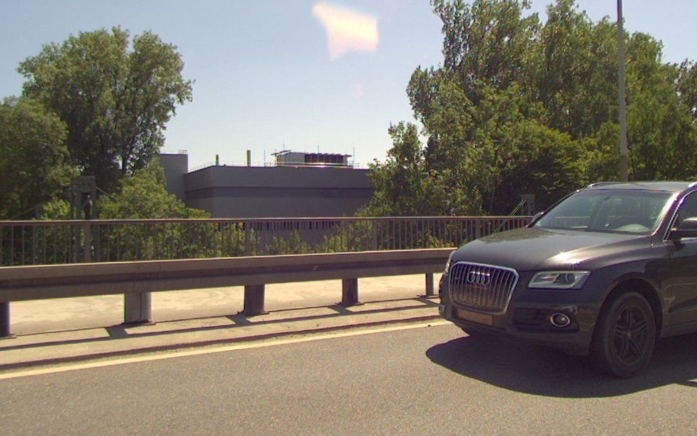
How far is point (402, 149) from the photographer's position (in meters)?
45.9

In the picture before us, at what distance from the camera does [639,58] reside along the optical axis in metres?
68.7

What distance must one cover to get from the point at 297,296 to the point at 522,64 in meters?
59.4

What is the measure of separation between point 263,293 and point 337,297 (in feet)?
3.92

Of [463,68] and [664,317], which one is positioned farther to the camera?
[463,68]

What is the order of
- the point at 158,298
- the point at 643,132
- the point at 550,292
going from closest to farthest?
1. the point at 550,292
2. the point at 158,298
3. the point at 643,132

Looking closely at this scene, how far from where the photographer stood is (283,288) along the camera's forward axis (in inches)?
353

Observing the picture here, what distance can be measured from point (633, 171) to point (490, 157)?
32.6 ft

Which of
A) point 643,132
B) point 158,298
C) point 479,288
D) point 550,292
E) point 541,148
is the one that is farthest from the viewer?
point 541,148

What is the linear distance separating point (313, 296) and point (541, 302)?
10.9 feet

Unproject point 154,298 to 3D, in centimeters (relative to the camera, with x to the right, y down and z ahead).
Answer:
(-244, 97, 793)

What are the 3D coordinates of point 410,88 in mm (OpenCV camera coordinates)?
(7537, -15352, 77834)

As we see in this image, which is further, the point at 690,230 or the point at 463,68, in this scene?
the point at 463,68

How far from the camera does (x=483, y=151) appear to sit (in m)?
48.0

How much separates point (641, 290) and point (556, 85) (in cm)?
6839

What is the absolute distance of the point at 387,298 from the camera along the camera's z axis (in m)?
8.34

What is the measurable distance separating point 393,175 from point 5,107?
55.1m

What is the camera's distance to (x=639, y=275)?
236 inches

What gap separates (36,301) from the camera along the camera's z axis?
7.67 metres

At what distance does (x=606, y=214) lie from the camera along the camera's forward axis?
25.9 feet

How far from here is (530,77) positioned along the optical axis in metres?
66.5

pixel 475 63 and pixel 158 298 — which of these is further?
pixel 475 63

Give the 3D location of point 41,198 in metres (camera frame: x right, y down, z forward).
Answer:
(-36.13, -2.16, 73.41)
